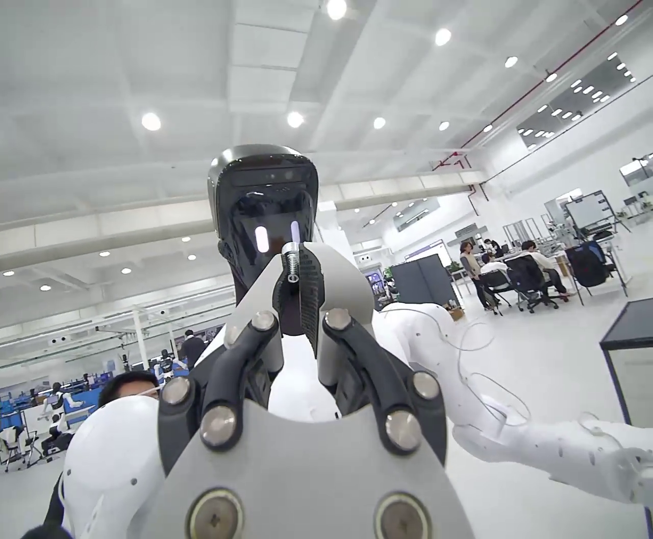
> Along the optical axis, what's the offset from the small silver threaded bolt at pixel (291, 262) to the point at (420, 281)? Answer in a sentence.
The point at (420, 281) is farther by 409 cm.
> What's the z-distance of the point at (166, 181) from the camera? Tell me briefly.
Roughly 395 cm from the viewpoint.
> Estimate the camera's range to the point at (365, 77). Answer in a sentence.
The depth is 332 cm.
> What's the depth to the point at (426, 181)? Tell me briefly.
About 589 cm.
